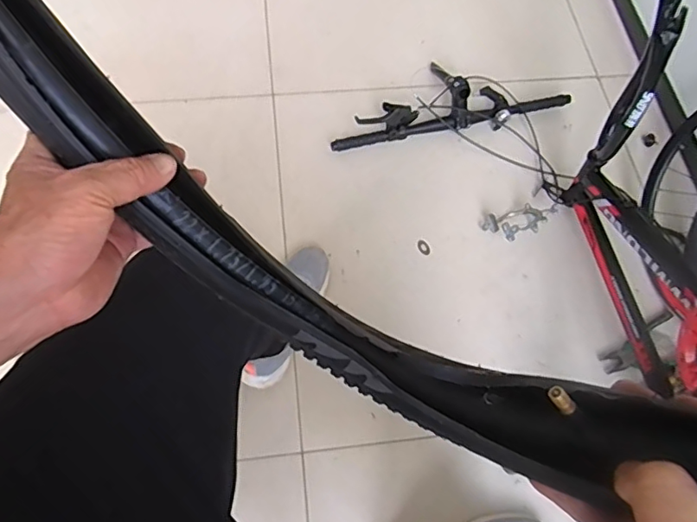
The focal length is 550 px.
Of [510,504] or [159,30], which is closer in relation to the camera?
[510,504]

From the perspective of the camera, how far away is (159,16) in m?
1.37

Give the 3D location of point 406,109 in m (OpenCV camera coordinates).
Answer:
(0.120, -0.312, 1.137)

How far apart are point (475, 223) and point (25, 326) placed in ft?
3.02

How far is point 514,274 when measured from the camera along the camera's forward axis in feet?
3.53

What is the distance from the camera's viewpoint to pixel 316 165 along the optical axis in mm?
1163

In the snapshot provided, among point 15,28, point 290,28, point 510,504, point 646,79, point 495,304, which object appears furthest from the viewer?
point 290,28

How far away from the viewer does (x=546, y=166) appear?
118.0cm

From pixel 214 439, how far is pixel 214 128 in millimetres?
839

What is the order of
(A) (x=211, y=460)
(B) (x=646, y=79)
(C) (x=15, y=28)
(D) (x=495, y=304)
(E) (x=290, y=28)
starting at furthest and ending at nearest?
(E) (x=290, y=28)
(D) (x=495, y=304)
(B) (x=646, y=79)
(A) (x=211, y=460)
(C) (x=15, y=28)

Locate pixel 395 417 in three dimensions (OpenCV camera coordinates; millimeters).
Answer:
(82, 273, 960)

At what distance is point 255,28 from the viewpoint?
4.368ft

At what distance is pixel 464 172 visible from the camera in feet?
3.81

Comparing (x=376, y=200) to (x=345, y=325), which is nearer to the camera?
(x=345, y=325)

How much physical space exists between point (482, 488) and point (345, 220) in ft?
1.82

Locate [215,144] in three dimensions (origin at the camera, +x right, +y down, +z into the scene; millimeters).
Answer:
(-281, -247, 1172)

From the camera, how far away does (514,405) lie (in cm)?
31.4

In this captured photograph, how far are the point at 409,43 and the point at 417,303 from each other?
65.3cm

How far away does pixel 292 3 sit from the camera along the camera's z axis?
1.36 metres

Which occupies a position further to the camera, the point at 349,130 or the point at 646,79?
the point at 349,130

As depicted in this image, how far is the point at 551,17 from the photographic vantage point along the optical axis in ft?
4.64

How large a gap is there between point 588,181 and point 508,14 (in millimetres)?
574

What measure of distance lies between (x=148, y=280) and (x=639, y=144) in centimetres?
108.8
